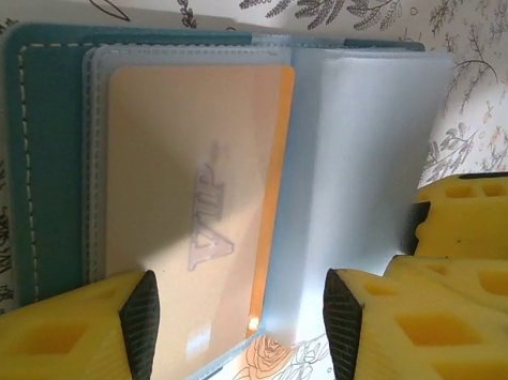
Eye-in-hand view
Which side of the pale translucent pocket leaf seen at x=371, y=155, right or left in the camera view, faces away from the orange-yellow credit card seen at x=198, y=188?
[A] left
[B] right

B

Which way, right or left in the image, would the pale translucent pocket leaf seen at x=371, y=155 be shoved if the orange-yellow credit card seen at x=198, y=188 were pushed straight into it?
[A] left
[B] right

B

